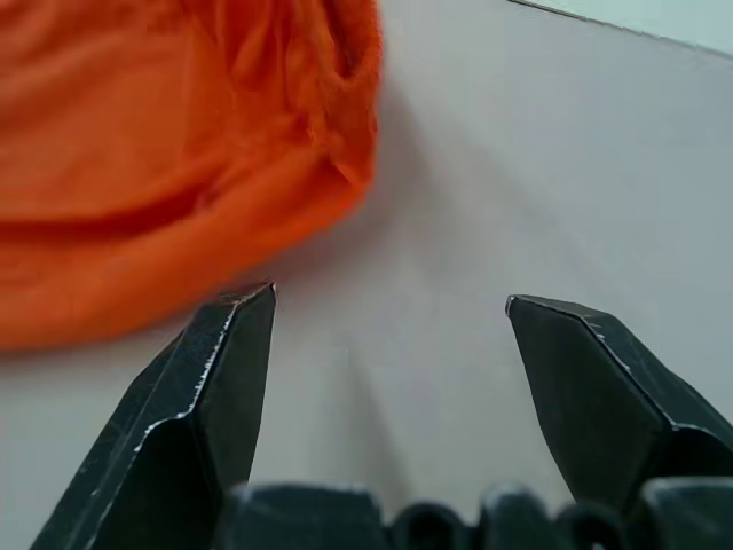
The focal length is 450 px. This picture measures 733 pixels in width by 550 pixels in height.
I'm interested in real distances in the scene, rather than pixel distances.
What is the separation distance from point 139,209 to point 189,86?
71 mm

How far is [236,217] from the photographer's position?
0.496 ft

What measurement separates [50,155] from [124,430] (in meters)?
0.20

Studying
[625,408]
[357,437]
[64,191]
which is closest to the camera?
[625,408]

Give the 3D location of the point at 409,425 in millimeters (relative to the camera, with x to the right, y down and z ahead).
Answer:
(14, 45, 133)

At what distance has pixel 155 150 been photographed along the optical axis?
0.19 m

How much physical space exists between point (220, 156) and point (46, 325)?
88mm

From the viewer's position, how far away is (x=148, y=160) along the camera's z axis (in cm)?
18.7

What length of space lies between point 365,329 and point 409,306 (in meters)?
0.02

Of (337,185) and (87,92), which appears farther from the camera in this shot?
(87,92)

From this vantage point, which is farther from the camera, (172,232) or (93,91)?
(93,91)

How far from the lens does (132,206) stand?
0.568ft

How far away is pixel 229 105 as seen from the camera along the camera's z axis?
196 mm

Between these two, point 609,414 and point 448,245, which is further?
point 448,245

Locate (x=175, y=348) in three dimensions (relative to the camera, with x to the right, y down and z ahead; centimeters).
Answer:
(-2.8, 1.1, 6.7)

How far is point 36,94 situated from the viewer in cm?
22.9

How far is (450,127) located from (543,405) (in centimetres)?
14.7

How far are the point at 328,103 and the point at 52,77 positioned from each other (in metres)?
0.18

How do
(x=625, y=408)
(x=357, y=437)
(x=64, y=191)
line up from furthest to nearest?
1. (x=64, y=191)
2. (x=357, y=437)
3. (x=625, y=408)

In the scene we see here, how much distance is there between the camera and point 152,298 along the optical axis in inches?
5.90

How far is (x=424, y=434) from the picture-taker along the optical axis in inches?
5.14

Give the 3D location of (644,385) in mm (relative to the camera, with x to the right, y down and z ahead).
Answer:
(39, 15, 62)

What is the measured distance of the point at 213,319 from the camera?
7.2 cm
